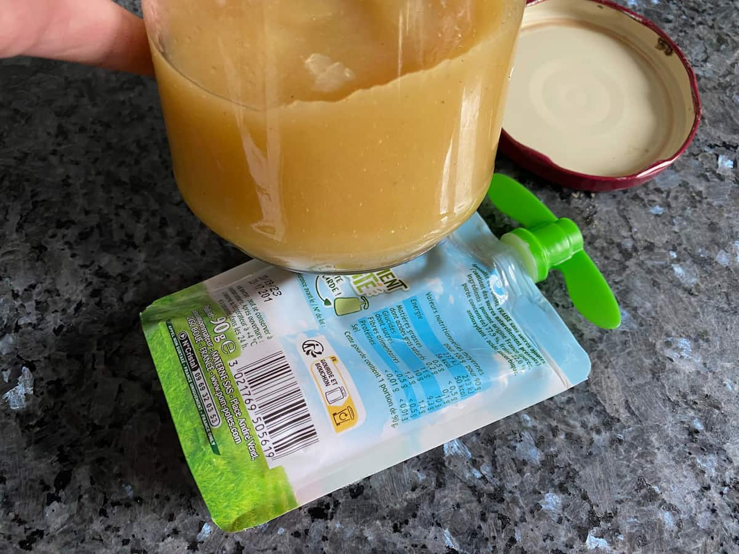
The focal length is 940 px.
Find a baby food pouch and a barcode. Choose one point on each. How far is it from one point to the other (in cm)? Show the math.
Baby food pouch: at (348, 367), depth ≈ 24.5 cm
Barcode: at (276, 405), depth ≈ 23.8 cm
Gap across the image ≈ 2.0 cm
Depth gap = 24.5 - 23.8 = 0.7 cm
Total distance = √(gap across the image² + depth gap²) = √(2.0² + 0.7²) = 2.1 cm
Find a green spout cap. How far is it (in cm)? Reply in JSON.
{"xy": [554, 250], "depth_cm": 27.1}
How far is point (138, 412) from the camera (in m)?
0.253
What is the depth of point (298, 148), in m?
0.205
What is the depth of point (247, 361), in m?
0.245
